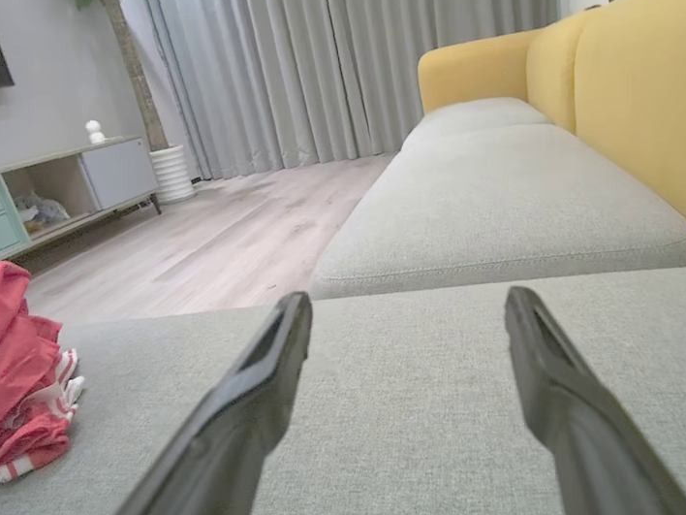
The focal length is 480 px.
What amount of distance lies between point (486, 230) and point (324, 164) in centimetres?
327.4

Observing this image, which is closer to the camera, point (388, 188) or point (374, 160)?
point (388, 188)

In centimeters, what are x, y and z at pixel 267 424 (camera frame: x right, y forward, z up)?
(-1.3, 8.2, -2.8)

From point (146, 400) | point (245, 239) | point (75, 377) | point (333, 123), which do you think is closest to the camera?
point (146, 400)

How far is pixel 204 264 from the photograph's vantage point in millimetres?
2017

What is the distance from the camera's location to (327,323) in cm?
44.5

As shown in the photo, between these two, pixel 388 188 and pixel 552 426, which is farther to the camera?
pixel 388 188

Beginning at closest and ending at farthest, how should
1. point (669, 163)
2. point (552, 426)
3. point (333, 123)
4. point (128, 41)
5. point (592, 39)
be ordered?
point (552, 426), point (669, 163), point (592, 39), point (128, 41), point (333, 123)

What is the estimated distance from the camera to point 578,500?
6.3 centimetres

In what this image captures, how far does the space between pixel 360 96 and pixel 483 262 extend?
10.850 feet

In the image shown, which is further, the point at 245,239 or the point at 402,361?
the point at 245,239

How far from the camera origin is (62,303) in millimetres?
1941

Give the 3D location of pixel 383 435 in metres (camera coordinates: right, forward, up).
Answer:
(0.024, 0.276, -0.104)

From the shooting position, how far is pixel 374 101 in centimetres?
366.6

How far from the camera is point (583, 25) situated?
136.2 cm

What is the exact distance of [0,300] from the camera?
37.0 cm

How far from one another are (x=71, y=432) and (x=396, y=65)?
3573 mm

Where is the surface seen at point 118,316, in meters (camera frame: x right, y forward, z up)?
(-0.736, 1.671, -0.198)

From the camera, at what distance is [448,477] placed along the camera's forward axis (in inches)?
9.37

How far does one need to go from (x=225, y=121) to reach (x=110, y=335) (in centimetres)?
369.8

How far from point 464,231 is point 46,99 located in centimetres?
299.2

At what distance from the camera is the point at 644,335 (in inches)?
12.12

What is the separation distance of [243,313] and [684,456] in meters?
0.413
